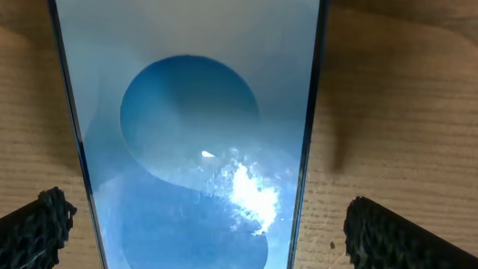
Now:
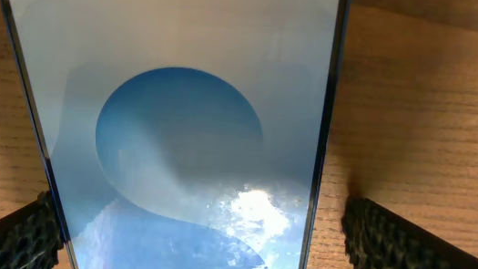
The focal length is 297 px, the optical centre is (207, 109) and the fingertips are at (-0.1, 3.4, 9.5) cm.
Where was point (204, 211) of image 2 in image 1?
[210, 180]
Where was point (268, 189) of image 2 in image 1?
[263, 161]
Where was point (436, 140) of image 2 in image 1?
[408, 121]
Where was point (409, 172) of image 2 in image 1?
[386, 149]
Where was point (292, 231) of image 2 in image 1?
[285, 197]
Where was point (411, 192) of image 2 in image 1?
[389, 168]
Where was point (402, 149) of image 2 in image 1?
[379, 128]
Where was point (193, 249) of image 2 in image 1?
[200, 215]
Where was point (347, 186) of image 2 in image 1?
[333, 162]
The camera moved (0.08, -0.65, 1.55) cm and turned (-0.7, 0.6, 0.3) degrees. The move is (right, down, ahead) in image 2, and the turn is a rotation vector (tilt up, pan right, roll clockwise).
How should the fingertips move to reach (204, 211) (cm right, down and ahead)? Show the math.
In image 1: (210, 180)
Lens distortion: small
Corrected for the turn = (210, 180) rotated by (0.7, -0.6, -0.3) degrees = (207, 176)
Disparity in y = 176 - 211 = -35 px
Pixels from centre = 176 - 109 = 67 px
Depth = (focal length · move down - pixels from centre · move ahead) / disparity = (297 · (-0.65) - 67 · 1.55) / (-35) = (-193.05 - 103.85) / (-35) = -296.9 / (-35) = 8.5 cm
Right of the camera = (x - centre x) · depth / focal length = (204 - 207) · 8.5 / 297 = -0.1 cm
Down from the camera = (y - centre y) · depth / focal length = (211 - 109) · 8.5 / 297 = 2.9 cm
Offset = (right, down, depth) - fingertips = (-0.1, 2.9, 8.5) - (-0.1, 3.4, 9.5) = (0.0, -0.5, -1.0) cm
Would closing now pinch that exact spot? yes
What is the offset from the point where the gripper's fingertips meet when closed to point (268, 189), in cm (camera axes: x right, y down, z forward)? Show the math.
In image 1: (263, 161)
Lens distortion: small
Corrected for the turn = (263, 161) rotated by (0.7, -0.6, -0.3) degrees = (260, 157)
Disparity in y = 157 - 189 = -32 px
Pixels from centre = 157 - 109 = 48 px
Depth = (focal length · move down - pixels from centre · move ahead) / disparity = (297 · (-0.65) - 48 · 1.55) / (-32) = (-193.05 - 74.4) / (-32) = -267.45 / (-32) = 8.4 cm
Right of the camera = (x - centre x) · depth / focal length = (268 - 207) · 8.4 / 297 = 1.7 cm
Down from the camera = (y - centre y) · depth / focal length = (189 - 109) · 8.4 / 297 = 2.3 cm
Offset = (right, down, depth) - fingertips = (1.7, 2.3, 8.4) - (-0.1, 3.4, 9.5) = (1.8, -1.1, -1.1) cm
Would closing now pinch that exact spot? maybe
